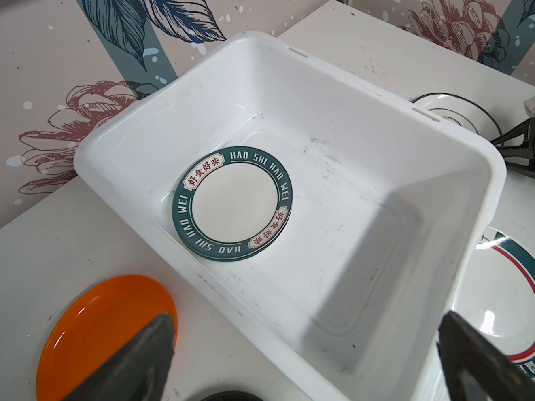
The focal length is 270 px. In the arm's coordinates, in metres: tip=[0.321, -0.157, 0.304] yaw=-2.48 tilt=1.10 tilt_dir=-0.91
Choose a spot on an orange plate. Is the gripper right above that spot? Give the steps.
Orange plate: at (95, 330)
Going straight down, the gripper lands at: (304, 358)
Gap right in the image ≈ -0.257 m
Gap up in the image ≈ 0.038 m
Image right, in the arm's axes = (cos(yaw), sin(yaw)) = (cos(-2.48), sin(-2.48)) = (-0.789, -0.614)
Image up, in the arm's axes = (-sin(yaw), cos(yaw)) = (0.614, -0.789)
Move = gap right × image right + gap up × image up = -0.257 × (-0.789, -0.614) + 0.038 × (0.614, -0.789) = (0.226, 0.128) m
New position = tip + move = (0.321, -0.157) + (0.226, 0.128) = (0.547, -0.029) m
Distance to move = √(0.226² + 0.128²) = 0.260 m
Lined up (within 0.02 m)? 0.260 ≥ 0.02, so no
